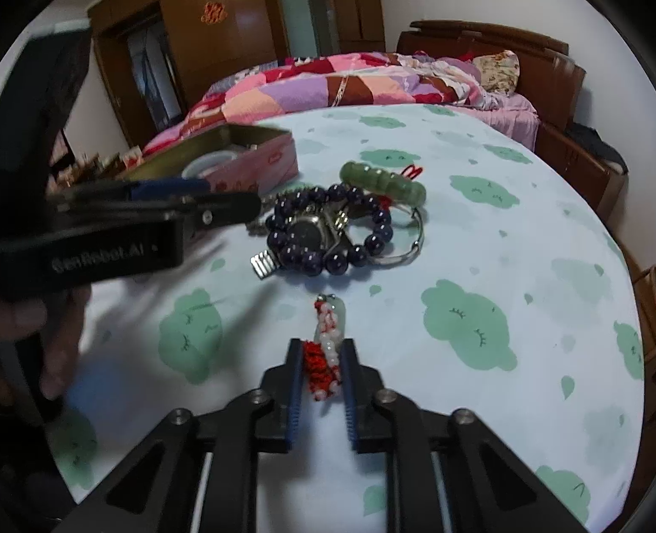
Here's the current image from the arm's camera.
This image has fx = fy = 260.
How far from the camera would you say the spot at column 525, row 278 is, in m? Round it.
about 0.14 m
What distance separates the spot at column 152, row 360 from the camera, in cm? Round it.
about 13 cm
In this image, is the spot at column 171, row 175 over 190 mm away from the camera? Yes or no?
yes
